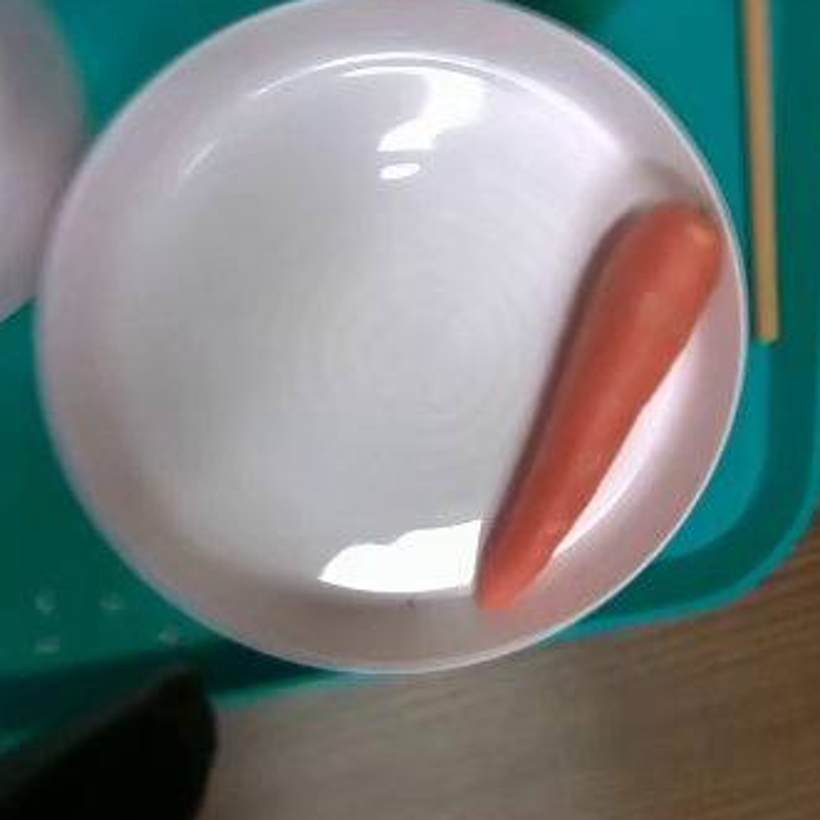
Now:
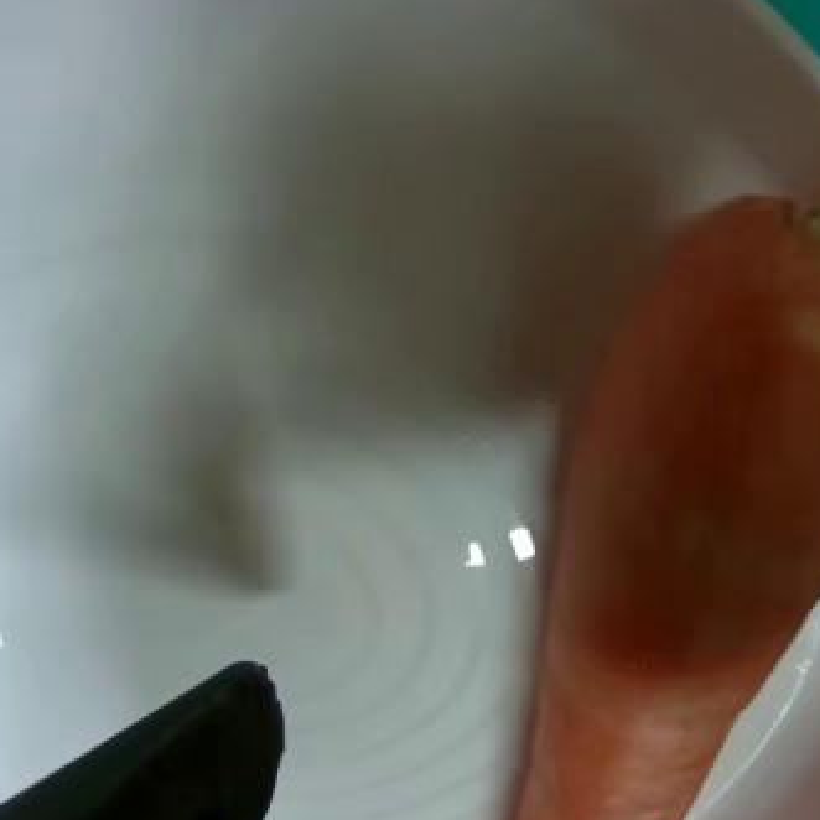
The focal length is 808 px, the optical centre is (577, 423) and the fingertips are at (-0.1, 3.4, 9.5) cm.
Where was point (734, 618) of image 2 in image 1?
[653, 341]
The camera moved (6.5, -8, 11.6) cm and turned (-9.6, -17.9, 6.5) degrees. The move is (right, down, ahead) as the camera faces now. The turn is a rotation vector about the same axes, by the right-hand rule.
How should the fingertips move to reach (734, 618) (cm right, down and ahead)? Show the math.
Match in image 1: (653, 341)
Lens distortion: small
Corrected for the turn = (653, 341) rotated by (9.6, 17.9, -6.5) degrees = (912, 162)
Disparity in y = 162 − 618 = -456 px
Pixels from centre = 162 − 423 = -261 px
Depth = (focal length × move down − pixels from centre × move ahead) ÷ disparity = (808 × (-8) − (-261) × 11.6) ÷ (-456) = (-6464 − (-3027.6)) ÷ (-456) = -3436.4 ÷ (-456) = 7.5 cm
Right of the camera = (x − centre x) × depth ÷ focal length = (734 − 577) × 7.5 ÷ 808 = 1.5 cm
Down from the camera = (y − centre y) × depth ÷ focal length = (618 − 423) × 7.5 ÷ 808 = 1.8 cm
Offset = (right, down, depth) − fingertips = (1.5, 1.8, 7.5) − (-0.1, 3.4, 9.5) = (1.6, -1.6, -2.0) cm
Between the fingers? no
